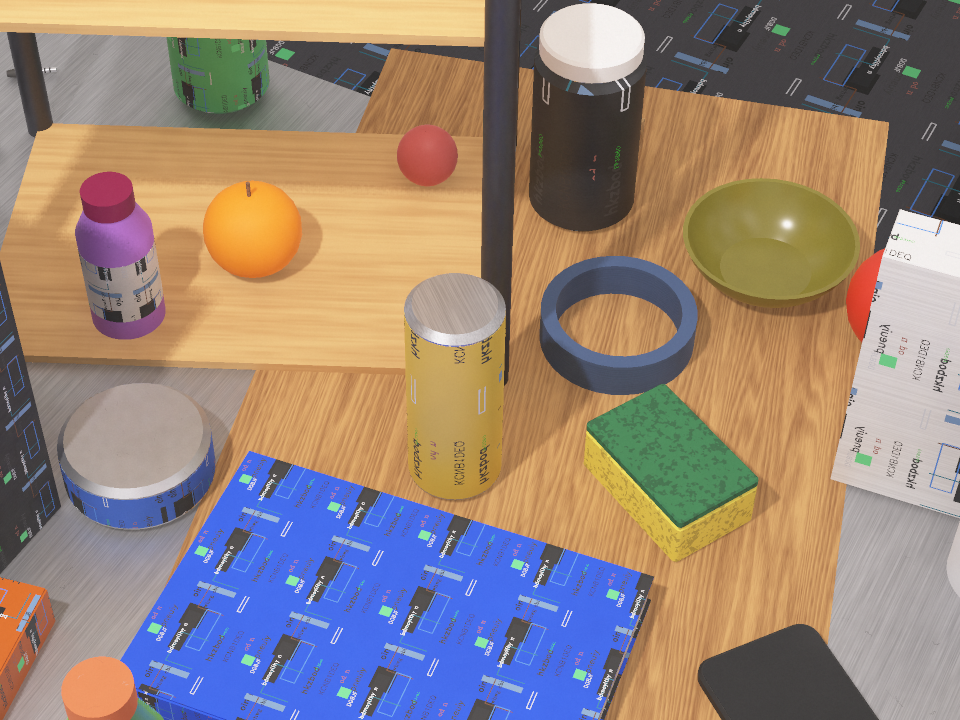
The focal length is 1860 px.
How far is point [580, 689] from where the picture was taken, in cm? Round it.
94 cm

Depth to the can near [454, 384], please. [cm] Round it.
97 cm

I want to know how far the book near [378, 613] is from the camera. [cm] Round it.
97 cm

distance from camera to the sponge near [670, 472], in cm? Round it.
101 cm

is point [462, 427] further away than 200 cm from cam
nope

